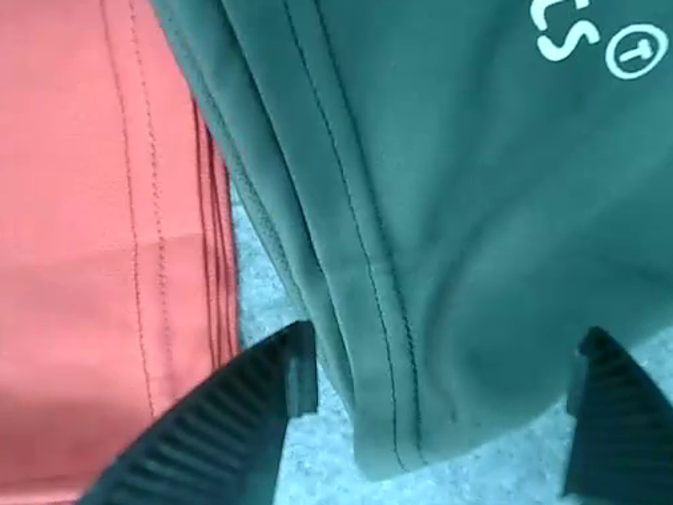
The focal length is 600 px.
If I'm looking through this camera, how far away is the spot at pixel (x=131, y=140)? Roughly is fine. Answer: around 0.15 meters
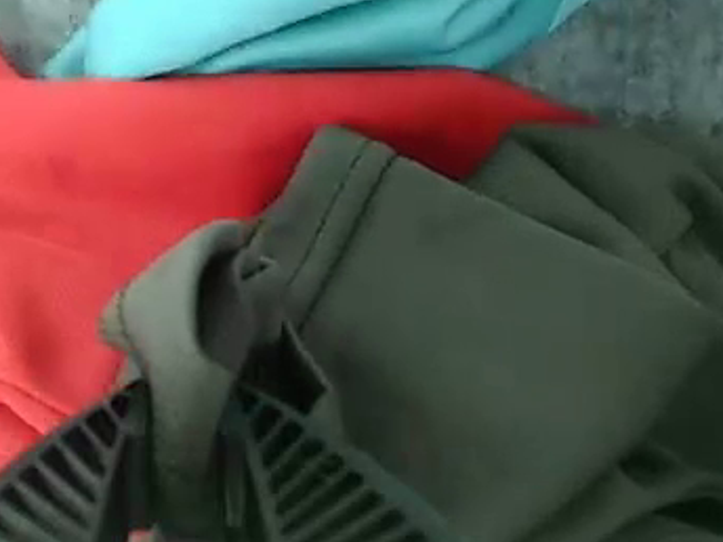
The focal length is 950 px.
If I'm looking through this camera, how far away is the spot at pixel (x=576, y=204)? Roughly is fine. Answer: around 0.22 meters
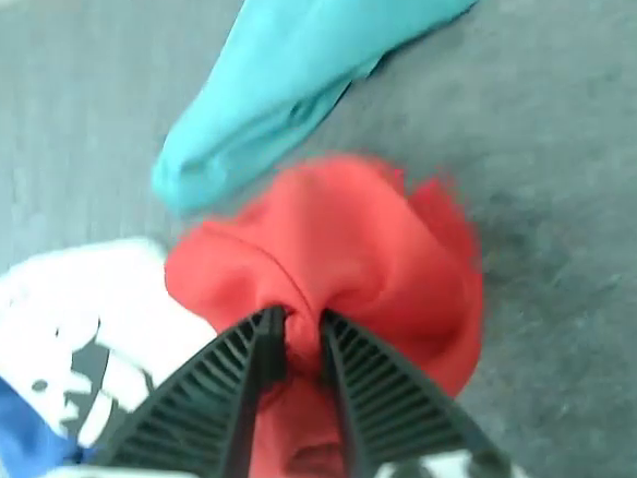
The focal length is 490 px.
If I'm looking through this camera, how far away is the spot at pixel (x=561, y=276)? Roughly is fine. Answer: around 0.30 meters
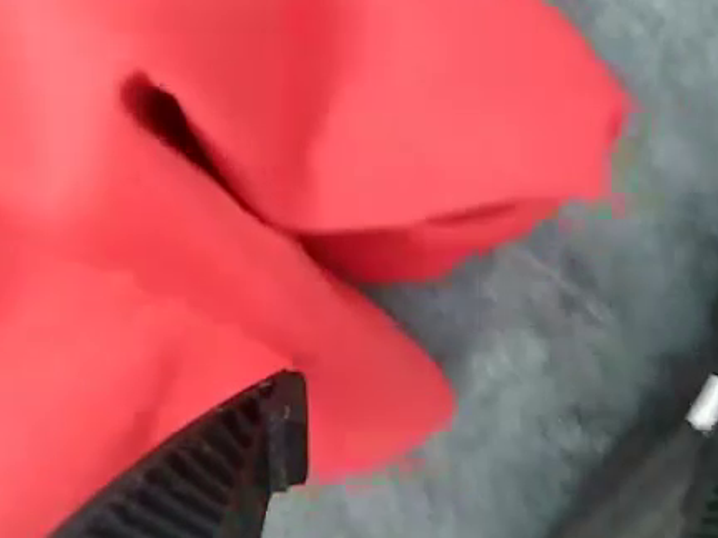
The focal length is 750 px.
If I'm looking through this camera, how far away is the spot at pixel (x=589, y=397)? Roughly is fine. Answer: around 0.22 meters
